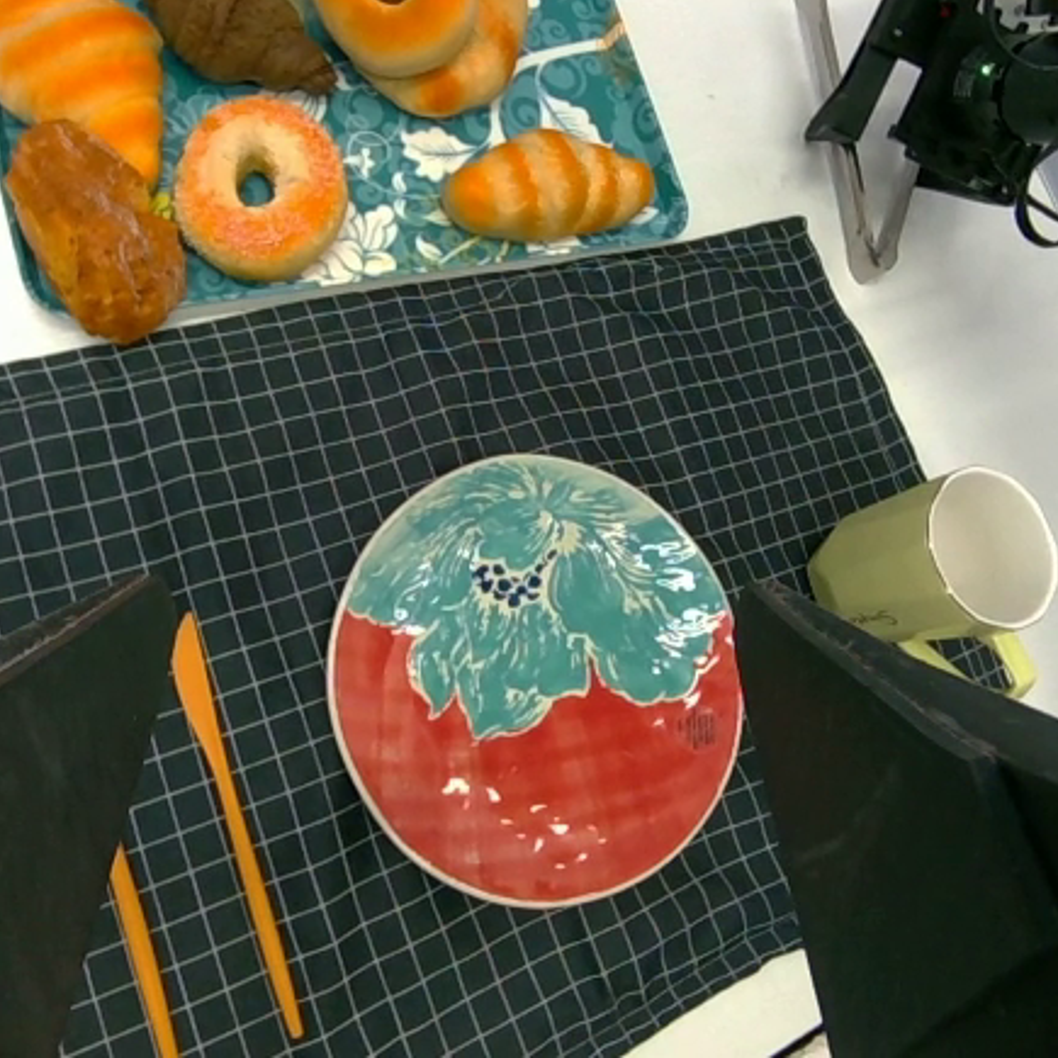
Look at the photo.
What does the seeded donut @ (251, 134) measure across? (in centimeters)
8.5
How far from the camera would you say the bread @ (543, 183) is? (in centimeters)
52.0
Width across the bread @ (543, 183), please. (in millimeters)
60
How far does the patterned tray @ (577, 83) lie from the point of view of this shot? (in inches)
23.3
